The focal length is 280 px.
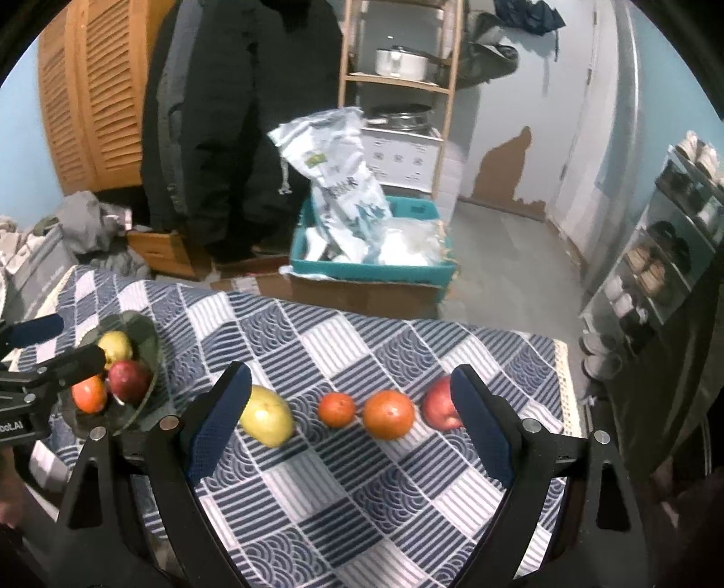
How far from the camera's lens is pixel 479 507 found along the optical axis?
0.241m

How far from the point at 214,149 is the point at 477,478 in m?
0.732

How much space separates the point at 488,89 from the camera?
1020 mm

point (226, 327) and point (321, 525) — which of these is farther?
point (226, 327)

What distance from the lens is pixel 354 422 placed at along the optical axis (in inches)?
13.07

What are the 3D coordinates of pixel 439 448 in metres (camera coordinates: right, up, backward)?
(0.115, -0.201, -0.307)

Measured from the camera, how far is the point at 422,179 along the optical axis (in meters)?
0.707

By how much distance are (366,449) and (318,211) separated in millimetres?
470

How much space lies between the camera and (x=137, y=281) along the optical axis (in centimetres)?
44.2

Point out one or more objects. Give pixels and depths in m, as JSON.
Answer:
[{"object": "table", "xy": [362, 497], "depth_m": 0.261}]

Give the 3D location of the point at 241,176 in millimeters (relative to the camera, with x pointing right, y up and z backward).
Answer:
(-265, 285, -607)

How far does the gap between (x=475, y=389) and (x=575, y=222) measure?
1.790 m

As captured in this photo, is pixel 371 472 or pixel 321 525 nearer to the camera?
pixel 321 525

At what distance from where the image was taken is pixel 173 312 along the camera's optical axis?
41.1cm

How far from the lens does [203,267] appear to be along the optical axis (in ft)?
3.092

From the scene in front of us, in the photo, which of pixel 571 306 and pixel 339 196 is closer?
pixel 339 196

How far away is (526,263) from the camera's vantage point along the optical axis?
1.176 meters

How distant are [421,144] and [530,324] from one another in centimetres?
77.4
